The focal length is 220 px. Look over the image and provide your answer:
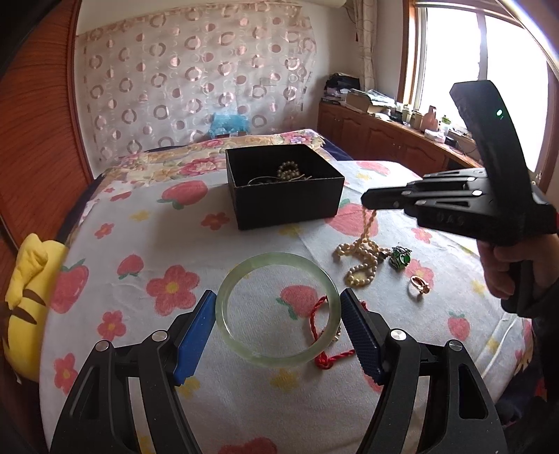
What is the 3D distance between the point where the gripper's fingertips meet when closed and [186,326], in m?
0.066

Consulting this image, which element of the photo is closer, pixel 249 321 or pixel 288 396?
pixel 288 396

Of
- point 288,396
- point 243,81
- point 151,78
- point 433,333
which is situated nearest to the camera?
point 288,396

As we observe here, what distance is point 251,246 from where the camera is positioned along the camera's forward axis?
22.9 centimetres

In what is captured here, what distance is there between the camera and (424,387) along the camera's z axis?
111 mm

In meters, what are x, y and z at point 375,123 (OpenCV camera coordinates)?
(0.772, -0.916, 1.419)

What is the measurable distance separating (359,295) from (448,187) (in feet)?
0.446

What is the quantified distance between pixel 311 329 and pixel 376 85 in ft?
7.812

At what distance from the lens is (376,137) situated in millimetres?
1454

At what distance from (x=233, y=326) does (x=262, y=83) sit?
217.9 centimetres

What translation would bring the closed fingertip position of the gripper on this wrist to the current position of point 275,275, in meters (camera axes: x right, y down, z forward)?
(-0.003, 0.001, 0.071)

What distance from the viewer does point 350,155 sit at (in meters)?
1.817

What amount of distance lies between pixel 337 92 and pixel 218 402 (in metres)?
2.383

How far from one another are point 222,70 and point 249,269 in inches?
83.48

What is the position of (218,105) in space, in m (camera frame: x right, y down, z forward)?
(-0.581, -1.263, 1.714)

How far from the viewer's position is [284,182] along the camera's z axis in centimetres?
21.8

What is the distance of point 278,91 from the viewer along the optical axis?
5.805 ft

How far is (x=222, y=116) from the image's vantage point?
1.793 m

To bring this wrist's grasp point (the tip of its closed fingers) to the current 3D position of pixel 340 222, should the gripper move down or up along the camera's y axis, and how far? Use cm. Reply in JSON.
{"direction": "up", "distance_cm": 5.3}

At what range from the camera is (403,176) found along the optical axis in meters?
0.402

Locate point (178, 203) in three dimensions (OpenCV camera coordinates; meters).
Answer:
(-0.147, -0.050, 0.286)

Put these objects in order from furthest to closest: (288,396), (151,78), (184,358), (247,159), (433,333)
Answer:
(151,78) > (247,159) > (433,333) > (288,396) > (184,358)

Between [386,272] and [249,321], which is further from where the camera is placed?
[386,272]

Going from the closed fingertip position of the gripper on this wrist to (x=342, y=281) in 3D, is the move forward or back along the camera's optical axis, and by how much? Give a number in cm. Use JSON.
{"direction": "forward", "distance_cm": 6.7}

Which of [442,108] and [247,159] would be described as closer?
[247,159]

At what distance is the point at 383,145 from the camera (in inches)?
55.80

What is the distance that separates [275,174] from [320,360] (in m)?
0.281
